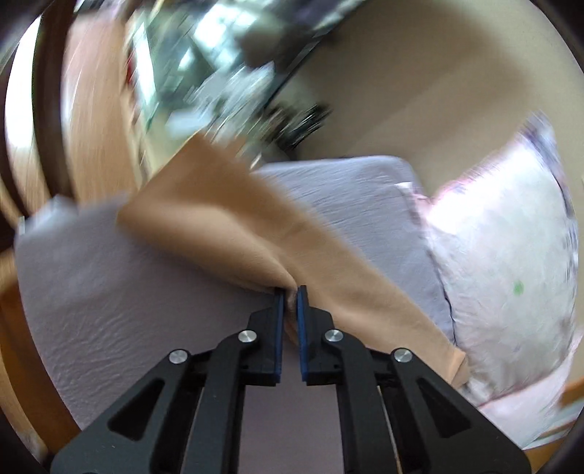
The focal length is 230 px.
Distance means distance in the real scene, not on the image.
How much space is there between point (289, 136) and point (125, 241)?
61.3 centimetres

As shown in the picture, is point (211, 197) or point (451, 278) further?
point (451, 278)

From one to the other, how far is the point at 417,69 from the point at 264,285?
0.537m

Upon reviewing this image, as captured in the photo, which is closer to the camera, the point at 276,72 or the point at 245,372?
the point at 245,372

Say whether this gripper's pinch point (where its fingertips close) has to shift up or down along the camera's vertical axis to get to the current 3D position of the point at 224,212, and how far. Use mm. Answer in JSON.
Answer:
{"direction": "up", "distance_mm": 53}

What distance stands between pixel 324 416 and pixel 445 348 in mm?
220

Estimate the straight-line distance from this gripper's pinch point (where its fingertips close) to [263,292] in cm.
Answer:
1.8

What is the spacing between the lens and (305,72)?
0.476m

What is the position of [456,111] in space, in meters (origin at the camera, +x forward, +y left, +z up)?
(0.317, -0.349, 0.279)

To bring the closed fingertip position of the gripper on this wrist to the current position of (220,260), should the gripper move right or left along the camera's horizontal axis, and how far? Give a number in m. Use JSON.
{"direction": "left", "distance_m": 0.037}

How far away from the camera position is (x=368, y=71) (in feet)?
1.302

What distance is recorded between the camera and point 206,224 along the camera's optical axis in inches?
4.47

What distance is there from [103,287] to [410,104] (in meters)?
0.588

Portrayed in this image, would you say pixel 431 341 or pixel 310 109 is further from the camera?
pixel 310 109

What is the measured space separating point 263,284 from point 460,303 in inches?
13.96

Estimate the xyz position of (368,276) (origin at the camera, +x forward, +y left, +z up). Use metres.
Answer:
(0.179, -0.064, -0.028)

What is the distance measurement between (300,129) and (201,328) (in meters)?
0.617

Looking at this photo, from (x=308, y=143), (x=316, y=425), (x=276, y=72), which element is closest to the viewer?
(x=316, y=425)

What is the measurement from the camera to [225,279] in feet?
0.411

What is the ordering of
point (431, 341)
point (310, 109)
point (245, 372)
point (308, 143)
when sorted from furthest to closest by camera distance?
point (308, 143)
point (310, 109)
point (431, 341)
point (245, 372)

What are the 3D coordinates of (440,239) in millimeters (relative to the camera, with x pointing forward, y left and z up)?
(306, -238, 5)

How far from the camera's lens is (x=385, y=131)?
18.46 inches

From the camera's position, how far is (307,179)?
0.199 meters

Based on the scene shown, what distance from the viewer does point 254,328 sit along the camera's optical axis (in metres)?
0.086

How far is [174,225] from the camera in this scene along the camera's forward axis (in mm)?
105

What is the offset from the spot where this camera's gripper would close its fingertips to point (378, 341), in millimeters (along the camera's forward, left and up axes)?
(31, -71, -46)

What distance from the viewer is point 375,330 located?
16.5cm
